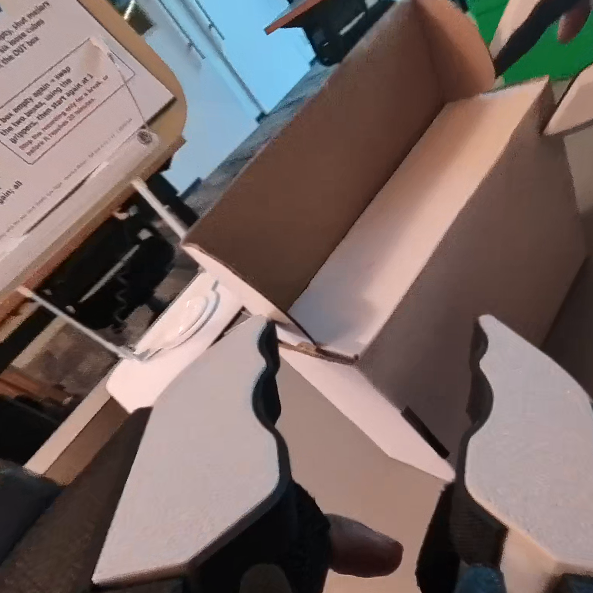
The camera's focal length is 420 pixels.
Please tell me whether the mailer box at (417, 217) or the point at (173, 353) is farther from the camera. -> the point at (173, 353)
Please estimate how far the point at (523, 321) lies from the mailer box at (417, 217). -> 3.1 in
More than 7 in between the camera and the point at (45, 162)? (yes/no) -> yes
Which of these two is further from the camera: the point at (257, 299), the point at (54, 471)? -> the point at (54, 471)
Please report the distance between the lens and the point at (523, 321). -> 7.4 in
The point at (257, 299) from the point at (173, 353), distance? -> 14.3 in
